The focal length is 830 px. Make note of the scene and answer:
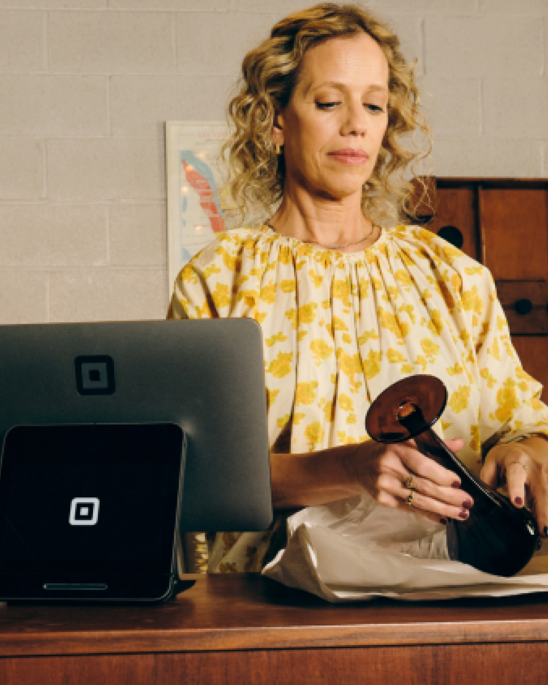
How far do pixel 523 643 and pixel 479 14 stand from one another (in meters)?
2.60

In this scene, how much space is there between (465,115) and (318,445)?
6.21 feet

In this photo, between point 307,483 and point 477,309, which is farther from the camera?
point 477,309

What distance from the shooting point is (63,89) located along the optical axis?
8.76 feet

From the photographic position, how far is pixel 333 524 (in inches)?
39.8

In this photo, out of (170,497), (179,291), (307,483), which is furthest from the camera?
(179,291)

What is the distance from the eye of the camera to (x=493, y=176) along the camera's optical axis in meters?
2.81

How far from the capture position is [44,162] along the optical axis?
104 inches

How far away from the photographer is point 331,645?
65cm

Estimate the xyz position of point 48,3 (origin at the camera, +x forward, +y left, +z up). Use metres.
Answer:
(2.69, 0.73, 1.10)

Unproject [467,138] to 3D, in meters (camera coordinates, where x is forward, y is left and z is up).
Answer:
(2.81, -0.65, 0.68)

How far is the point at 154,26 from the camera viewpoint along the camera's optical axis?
2709mm

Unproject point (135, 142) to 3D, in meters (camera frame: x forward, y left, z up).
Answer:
(2.68, 0.45, 0.64)

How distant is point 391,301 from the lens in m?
1.37

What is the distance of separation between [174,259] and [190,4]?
839 mm

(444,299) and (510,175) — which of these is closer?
(444,299)

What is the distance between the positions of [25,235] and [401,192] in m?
1.43

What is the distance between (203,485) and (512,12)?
2520mm

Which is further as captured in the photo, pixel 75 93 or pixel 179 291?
pixel 75 93

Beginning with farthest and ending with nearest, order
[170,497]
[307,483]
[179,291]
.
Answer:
[179,291] > [307,483] > [170,497]

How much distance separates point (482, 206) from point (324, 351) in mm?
1666

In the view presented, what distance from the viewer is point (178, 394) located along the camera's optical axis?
849 millimetres

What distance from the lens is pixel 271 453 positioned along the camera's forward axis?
1.21 metres
